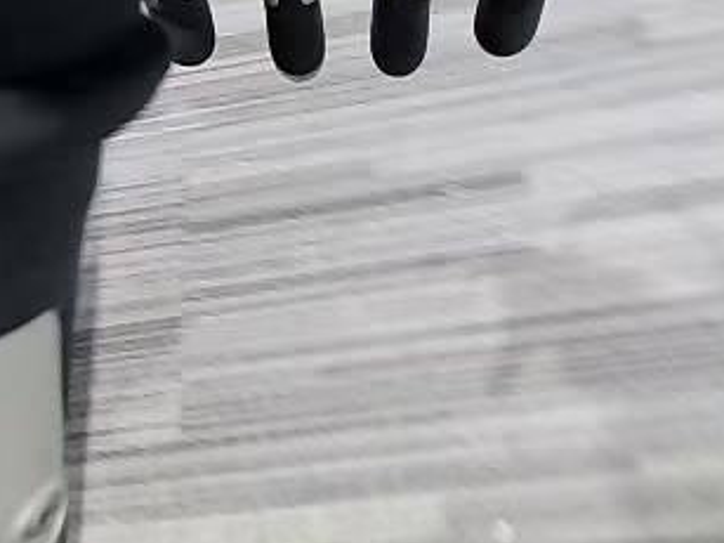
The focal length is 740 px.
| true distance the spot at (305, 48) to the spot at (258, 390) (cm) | 51 |
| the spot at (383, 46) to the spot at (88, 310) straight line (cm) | 63 |
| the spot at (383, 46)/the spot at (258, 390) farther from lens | spot at (258, 390) |
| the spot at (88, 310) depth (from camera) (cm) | 75 |
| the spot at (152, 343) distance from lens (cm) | 72 |
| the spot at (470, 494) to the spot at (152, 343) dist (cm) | 33 |
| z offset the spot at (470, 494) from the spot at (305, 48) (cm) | 41 |
